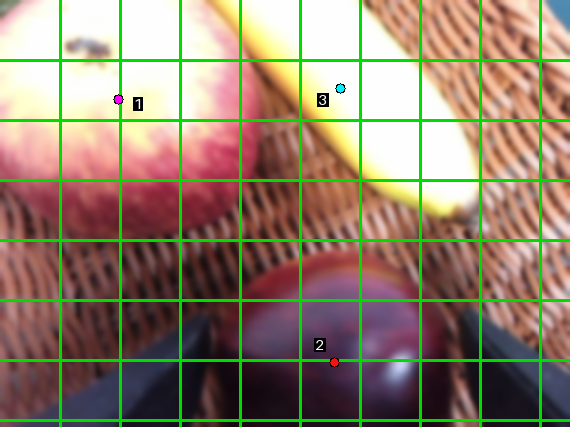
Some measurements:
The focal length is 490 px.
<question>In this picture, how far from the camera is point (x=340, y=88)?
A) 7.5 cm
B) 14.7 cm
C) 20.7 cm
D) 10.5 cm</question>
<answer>B</answer>
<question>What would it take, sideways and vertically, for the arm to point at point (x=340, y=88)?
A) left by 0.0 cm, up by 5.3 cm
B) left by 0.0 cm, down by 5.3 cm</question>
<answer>A</answer>
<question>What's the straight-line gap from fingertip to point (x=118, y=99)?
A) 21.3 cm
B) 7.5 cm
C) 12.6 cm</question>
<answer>B</answer>
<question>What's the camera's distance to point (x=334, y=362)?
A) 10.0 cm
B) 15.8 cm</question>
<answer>A</answer>
